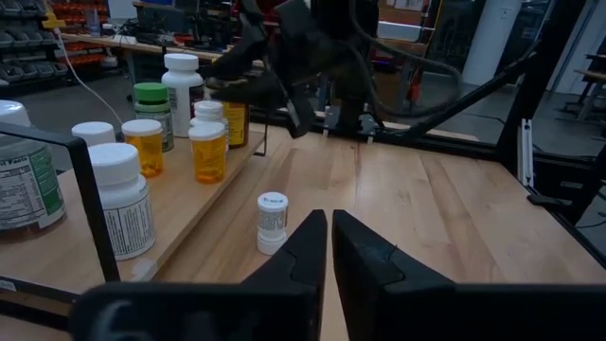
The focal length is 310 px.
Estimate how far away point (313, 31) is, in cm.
33.7
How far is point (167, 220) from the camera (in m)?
0.329
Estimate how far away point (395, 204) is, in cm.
49.7
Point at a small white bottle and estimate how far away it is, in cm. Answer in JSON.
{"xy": [115, 156], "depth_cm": 24.3}
